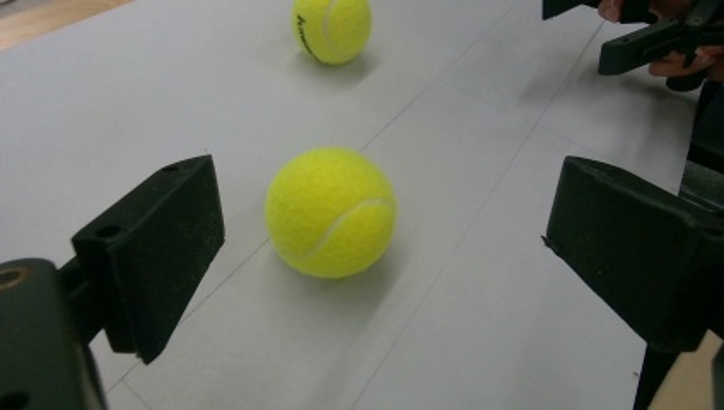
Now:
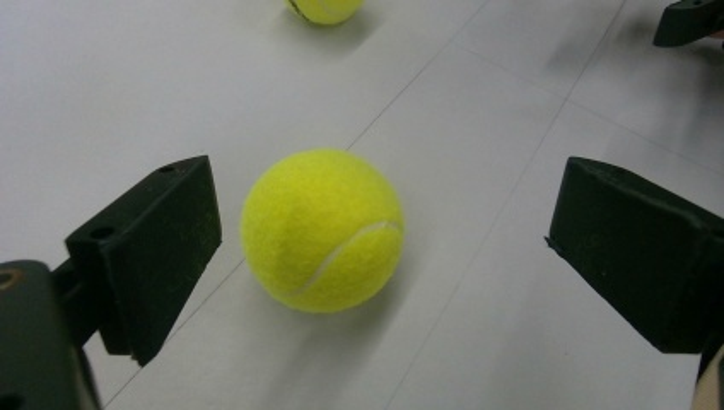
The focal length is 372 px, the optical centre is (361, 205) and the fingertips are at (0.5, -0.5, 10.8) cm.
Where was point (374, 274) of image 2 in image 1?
[372, 239]
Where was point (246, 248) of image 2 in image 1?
[270, 220]
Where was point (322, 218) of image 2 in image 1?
[332, 191]
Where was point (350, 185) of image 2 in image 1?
[353, 169]
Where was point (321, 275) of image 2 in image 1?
[330, 237]
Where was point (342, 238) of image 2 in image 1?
[347, 207]
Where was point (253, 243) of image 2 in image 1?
[276, 214]
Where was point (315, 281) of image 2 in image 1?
[325, 241]
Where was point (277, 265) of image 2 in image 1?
[295, 229]
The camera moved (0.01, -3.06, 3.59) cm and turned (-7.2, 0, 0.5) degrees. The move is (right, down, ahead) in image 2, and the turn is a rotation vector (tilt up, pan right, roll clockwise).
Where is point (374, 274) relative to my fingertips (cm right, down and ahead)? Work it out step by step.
Same point in image 1: (372, 239)
Lens distortion: small
Corrected for the turn = (372, 239) rotated by (7.2, 0, -0.5) degrees = (372, 192)
Shift in y = 192 - 274 = -82 px
Pixels from centre = 192 - 205 = -13 px
Depth = (focal length * move down - pixels from centre * move ahead) / shift = (372 * (-3.06) - (-13) * 3.59) / (-82) = (-1138.32 - (-46.67)) / (-82) = -1091.65 / (-82) = 13.3 cm
Right of the camera = (x - centre x) * depth / focal length = (374 - 361) * 13.3 / 372 = 0.5 cm
Down from the camera = (y - centre y) * depth / focal length = (274 - 205) * 13.3 / 372 = 2.5 cm
Offset = (right, down, depth) - fingertips = (0.5, 2.5, 13.3) - (0.5, -0.5, 10.8) = (0.0, 3.0, 2.5) cm
Between the fingers? no
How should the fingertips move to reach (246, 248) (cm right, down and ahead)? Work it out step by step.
Same point in image 1: (270, 220)
Lens distortion: small
Corrected for the turn = (270, 220) rotated by (7.2, 0, -0.5) degrees = (270, 174)
Shift in y = 174 - 248 = -74 px
Pixels from centre = 174 - 205 = -31 px
Depth = (focal length * move down - pixels from centre * move ahead) / shift = (372 * (-3.06) - (-31) * 3.59) / (-74) = (-1138.32 - (-111.29)) / (-74) = -1027.03 / (-74) = 13.9 cm
Right of the camera = (x - centre x) * depth / focal length = (246 - 361) * 13.9 / 372 = -4.3 cm
Down from the camera = (y - centre y) * depth / focal length = (248 - 205) * 13.9 / 372 = 1.6 cm
Offset = (right, down, depth) - fingertips = (-4.3, 1.6, 13.9) - (0.5, -0.5, 10.8) = (-4.8, 2.1, 3.1) cm
Between the fingers? no
